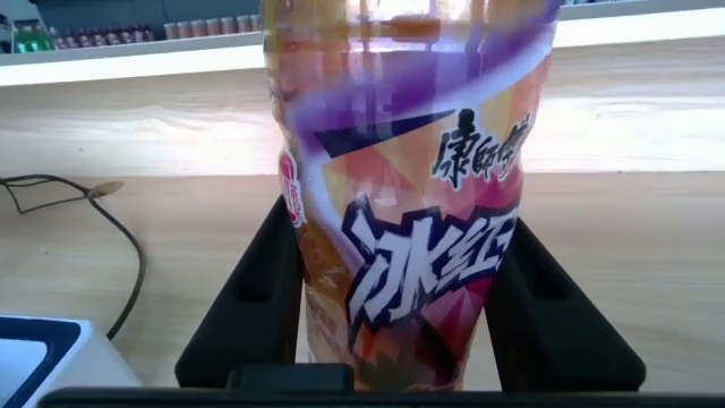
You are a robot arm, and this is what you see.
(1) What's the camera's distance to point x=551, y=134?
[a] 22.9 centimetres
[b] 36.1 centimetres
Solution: [b]
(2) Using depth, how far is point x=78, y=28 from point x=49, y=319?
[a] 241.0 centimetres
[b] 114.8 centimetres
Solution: [a]
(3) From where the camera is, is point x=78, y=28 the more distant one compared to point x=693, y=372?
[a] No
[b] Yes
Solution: [b]
